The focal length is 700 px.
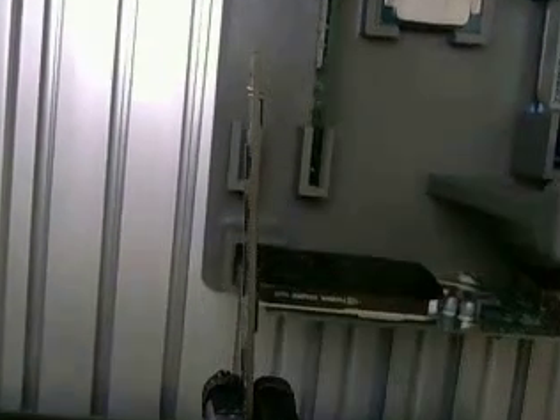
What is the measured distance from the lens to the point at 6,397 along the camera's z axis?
37.6cm

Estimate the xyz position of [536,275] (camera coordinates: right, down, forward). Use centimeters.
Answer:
(12.7, 3.3, 37.1)

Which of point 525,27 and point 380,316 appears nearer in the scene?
point 380,316

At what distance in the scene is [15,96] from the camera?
359 millimetres

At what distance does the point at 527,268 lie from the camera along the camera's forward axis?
381mm

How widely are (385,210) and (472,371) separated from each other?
4.27 inches

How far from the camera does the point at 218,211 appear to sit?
1.228 ft

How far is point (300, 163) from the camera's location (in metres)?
0.363

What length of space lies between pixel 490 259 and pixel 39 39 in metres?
0.270

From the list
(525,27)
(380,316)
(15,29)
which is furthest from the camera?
(525,27)

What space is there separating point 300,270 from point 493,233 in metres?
0.126

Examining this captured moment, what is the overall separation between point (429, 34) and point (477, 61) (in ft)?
0.096

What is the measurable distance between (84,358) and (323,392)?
0.446 ft

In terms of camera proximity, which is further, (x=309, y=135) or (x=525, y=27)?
(x=525, y=27)

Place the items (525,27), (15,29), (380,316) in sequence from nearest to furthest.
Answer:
(380,316)
(15,29)
(525,27)

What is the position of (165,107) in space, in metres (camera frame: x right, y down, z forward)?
(-0.062, -0.055, 0.370)

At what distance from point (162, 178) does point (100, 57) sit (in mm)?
73

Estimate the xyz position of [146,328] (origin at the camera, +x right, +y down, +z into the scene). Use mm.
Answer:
(-75, 66, 384)

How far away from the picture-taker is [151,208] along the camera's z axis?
0.376m

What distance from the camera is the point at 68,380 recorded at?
0.381 meters

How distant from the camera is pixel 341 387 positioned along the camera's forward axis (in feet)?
1.324

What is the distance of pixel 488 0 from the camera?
368 millimetres
